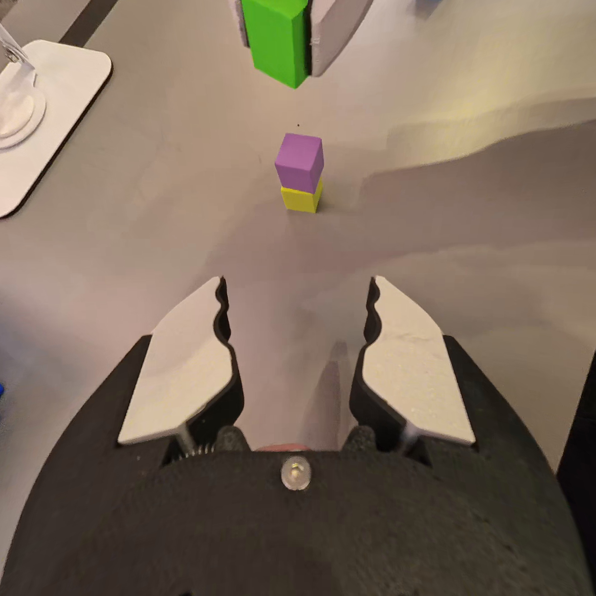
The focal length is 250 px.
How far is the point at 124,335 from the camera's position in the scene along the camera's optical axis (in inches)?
8.29

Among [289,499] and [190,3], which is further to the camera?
[190,3]

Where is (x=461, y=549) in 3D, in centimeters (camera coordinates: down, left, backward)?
(4.0, -2.6, -4.0)

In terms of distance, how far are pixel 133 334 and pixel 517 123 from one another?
34.9 centimetres

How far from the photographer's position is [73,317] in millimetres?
223

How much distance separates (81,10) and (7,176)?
253 mm

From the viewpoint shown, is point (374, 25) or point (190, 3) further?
point (190, 3)

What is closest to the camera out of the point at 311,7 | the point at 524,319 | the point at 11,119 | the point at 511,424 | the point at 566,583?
the point at 566,583

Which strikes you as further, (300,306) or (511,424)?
(300,306)

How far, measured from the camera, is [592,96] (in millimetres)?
188

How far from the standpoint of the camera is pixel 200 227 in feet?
0.731

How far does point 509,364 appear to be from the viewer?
15.9 cm

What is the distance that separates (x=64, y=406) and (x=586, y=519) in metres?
0.363

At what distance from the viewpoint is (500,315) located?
166mm

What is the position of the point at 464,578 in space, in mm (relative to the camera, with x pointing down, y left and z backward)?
(42, -25, -37)

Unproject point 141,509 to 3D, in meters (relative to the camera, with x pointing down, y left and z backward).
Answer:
(0.037, 0.028, -0.044)

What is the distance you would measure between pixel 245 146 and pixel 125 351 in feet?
0.686

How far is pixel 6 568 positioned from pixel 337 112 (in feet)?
0.958

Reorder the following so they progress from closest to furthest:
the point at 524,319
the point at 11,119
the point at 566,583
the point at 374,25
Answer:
the point at 566,583
the point at 524,319
the point at 374,25
the point at 11,119

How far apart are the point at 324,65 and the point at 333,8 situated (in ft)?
0.060

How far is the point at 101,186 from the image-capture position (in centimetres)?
25.3

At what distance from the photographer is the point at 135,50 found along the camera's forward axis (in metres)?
0.292

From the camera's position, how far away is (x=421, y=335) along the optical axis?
87 millimetres
